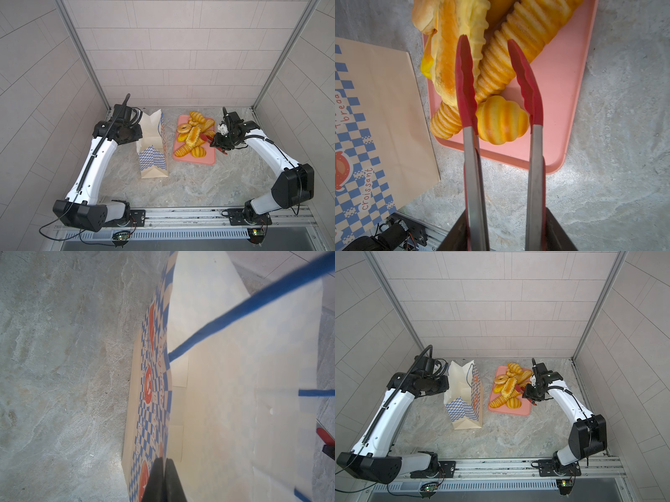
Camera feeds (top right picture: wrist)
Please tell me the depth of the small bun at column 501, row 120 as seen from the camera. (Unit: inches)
Depth: 7.7 in.
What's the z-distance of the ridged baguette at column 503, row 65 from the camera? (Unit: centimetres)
It's roughly 19.7 cm from the lens.
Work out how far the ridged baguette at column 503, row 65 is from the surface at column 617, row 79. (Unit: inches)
I get 5.7 in.
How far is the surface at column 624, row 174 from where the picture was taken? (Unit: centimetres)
18.4 cm or so.
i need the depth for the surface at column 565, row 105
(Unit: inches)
That's 7.8 in.
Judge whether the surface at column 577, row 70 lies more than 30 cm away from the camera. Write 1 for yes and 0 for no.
0
